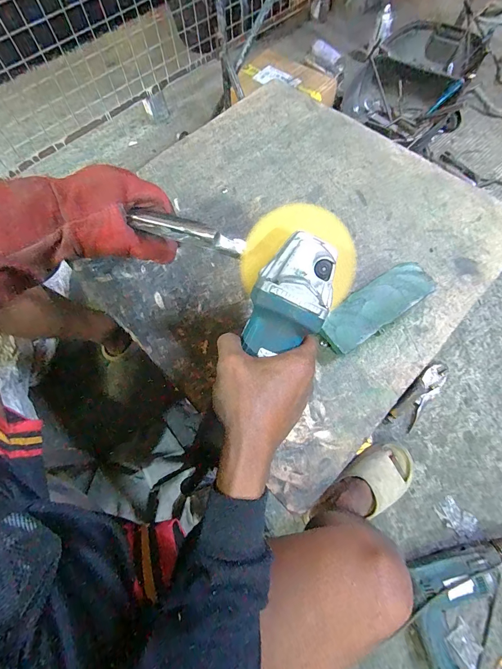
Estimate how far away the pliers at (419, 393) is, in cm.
83.3
